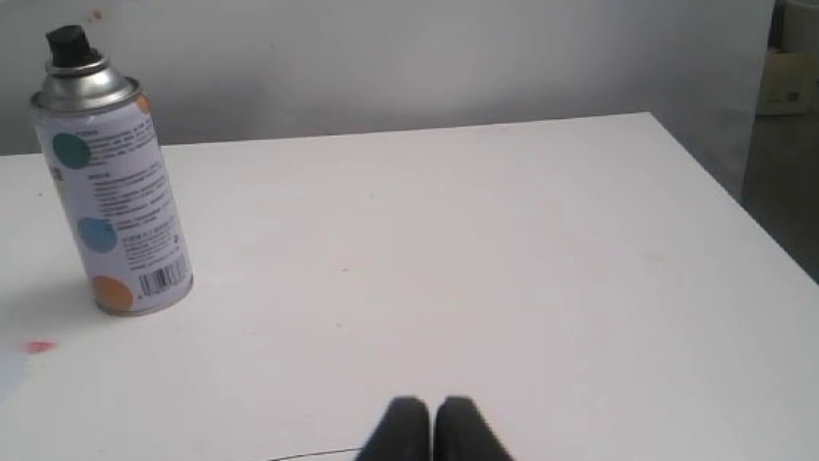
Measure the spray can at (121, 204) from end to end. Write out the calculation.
Physical span ≈ 17.1 cm
Edges: (62, 26), (157, 311)
Span in the image = √((157 − 62)² + (311 − 26)²) = 300 px
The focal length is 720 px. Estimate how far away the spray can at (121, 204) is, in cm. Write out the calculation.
Distance from the camera = focal length × physical span ÷ span in the image = 720 × 17.1 ÷ 300 = 41.0 cm
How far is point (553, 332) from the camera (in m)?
0.432
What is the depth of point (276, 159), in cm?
65.1
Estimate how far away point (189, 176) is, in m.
0.627
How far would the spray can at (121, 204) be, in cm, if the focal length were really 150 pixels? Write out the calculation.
Distance from the camera = focal length × physical span ÷ span in the image = 150 × 17.1 ÷ 300 = 8.6 cm
